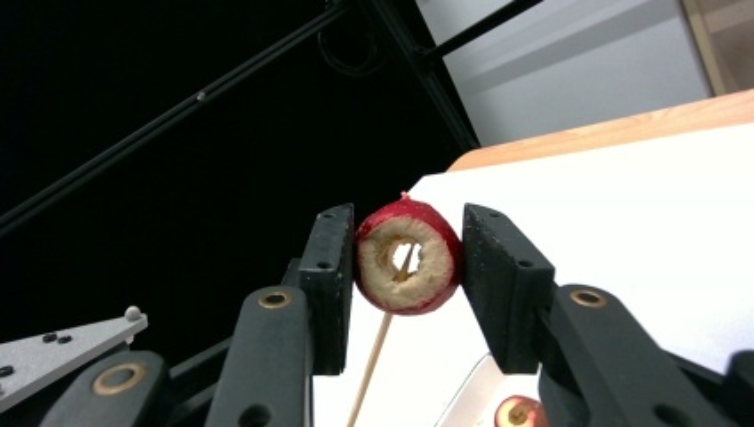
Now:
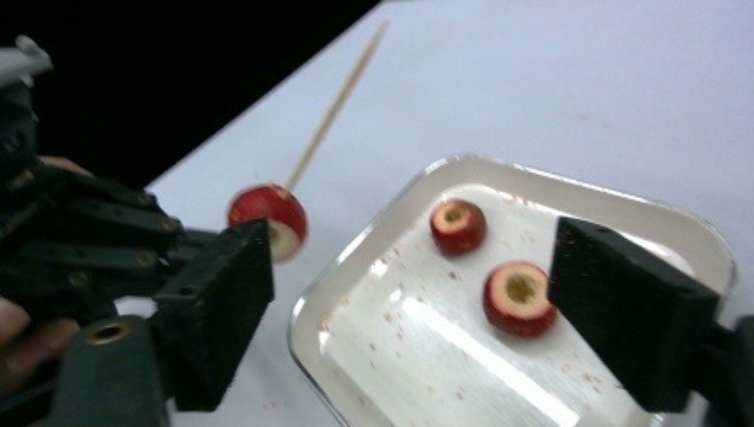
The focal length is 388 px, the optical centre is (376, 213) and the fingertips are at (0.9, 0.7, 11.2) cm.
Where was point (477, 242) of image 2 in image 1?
out of view
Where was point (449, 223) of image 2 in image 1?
[514, 424]
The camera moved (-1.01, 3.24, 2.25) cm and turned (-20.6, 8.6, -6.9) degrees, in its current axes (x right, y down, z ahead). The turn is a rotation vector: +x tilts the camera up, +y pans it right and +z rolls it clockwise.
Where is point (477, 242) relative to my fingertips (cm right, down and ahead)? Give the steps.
Same point in image 1: out of view, so can't triangulate
Depth ≈ 19.7 cm
Right of the camera = (x - centre x) × depth / focal length = (477 - 376) × 19.7 / 388 = 5.1 cm
Down from the camera = (y - centre y) × depth / focal length = (242 - 213) × 19.7 / 388 = 1.5 cm
Offset = (right, down, depth) - fingertips = (5.1, 1.5, 19.7) - (0.9, 0.7, 11.2) = (4.2, 0.8, 8.5) cm
Between the fingers? no
